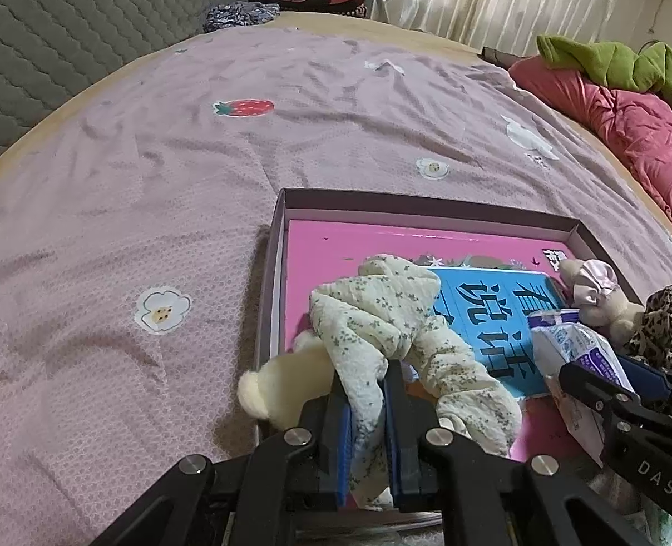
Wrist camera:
From where the camera sits, does the surface at (548, 400) lie nearer than the surface at (603, 326)? (yes/no)

yes

From where the camera sits, does the surface at (571, 419) lie nearer than the surface at (113, 351)? (yes/no)

yes

From where the camera sits, does the surface at (639, 368) lie nearer than the surface at (194, 268)? (yes/no)

yes

Estimate the true distance between the surface at (639, 368) and the surface at (194, 268). Roughly is fine. Don't use digits.

two hundred eighty-nine millimetres

What's the depth of the surface at (653, 329) in this frame? Roughly is fine. Don't use digits.

one hundred fifty-five millimetres

